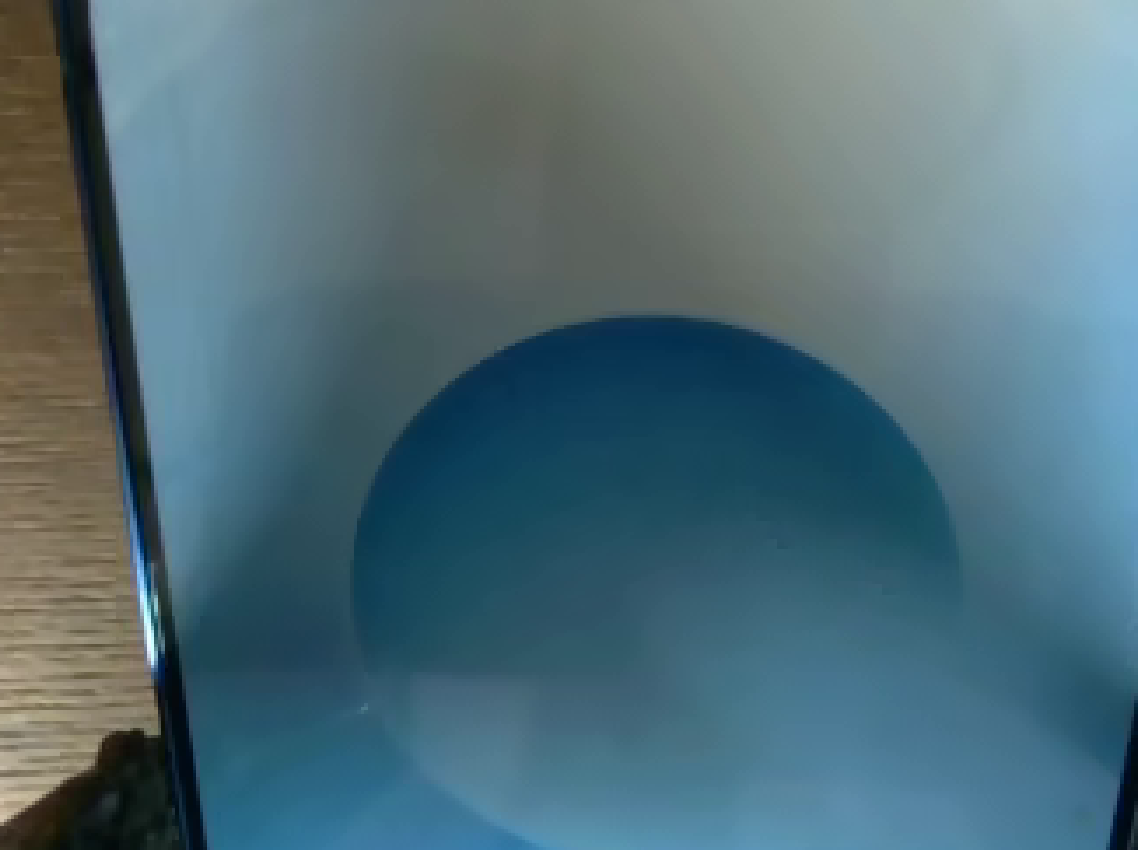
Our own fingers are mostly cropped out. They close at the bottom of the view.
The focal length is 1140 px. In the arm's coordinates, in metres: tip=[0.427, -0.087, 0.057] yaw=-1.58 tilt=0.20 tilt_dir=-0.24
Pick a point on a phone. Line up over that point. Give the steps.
Phone: pixel (670, 183)
Spot straight below the gripper: (666, 809)
Offset right in the picture ≈ 0.001 m
Offset up in the picture ≈ 0.053 m
Picture right, in the arm's axes = (cos(yaw), sin(yaw)) = (cos(-1.58), sin(-1.58)) = (-0.009, -1.000)
Picture up, in the arm's axes = (-sin(yaw), cos(yaw)) = (1.000, -0.009)
Move = offset right × picture right + offset up × picture up = 0.001 × (-0.009, -1.000) + 0.053 × (1.000, -0.009) = (0.053, -0.001) m
Goal = tip + move = (0.427, -0.087) + (0.053, -0.001) = (0.480, -0.088) m
Distance to move = √(0.053² + (-0.001)²) = 0.053 m
Lined up to begin with (within 0.02 m)? 0.053 ≥ 0.02, so no
